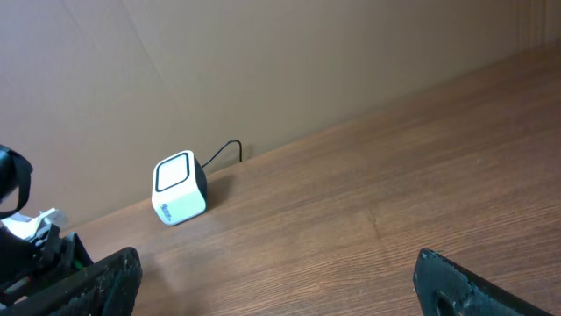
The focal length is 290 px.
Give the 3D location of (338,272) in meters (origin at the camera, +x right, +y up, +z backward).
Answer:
(0.064, -0.121, -0.299)

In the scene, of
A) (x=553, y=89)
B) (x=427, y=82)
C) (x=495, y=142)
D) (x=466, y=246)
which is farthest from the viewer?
(x=427, y=82)

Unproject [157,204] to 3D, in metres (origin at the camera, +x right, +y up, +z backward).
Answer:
(-0.215, -0.083, -0.505)

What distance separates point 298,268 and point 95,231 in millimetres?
553

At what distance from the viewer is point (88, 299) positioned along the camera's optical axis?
0.07 m

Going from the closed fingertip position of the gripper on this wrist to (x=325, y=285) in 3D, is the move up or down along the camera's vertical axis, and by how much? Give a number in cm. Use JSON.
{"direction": "down", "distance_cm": 9.7}

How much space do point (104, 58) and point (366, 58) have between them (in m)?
0.53

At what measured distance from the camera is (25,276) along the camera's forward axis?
1.032ft

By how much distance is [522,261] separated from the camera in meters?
0.24

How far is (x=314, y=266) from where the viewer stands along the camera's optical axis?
1.045 feet

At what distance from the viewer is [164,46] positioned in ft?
1.83

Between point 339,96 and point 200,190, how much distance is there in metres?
0.34

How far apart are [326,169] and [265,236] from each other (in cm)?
15.8

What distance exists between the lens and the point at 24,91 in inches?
23.18

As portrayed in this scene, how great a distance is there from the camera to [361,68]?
58.1 centimetres

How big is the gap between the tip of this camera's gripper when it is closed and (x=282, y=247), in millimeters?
280

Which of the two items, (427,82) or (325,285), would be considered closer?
(325,285)

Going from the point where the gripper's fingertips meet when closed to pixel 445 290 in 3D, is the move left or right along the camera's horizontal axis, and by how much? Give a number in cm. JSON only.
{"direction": "right", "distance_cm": 4.6}

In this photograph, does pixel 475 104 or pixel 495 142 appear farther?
pixel 475 104

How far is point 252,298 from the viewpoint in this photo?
0.31m

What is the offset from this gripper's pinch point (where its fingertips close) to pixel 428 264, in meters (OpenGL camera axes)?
(0.046, 0.002, 0.008)

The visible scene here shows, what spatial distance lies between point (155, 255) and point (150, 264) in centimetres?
1.8

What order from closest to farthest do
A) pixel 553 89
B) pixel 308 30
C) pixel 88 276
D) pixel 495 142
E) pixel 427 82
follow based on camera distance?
pixel 88 276 → pixel 495 142 → pixel 553 89 → pixel 308 30 → pixel 427 82

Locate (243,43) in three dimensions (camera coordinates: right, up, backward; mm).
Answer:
(-68, 223, -558)

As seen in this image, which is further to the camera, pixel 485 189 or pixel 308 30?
pixel 308 30

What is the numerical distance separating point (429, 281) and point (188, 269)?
1.244 feet

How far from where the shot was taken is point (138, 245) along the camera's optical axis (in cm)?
51.6
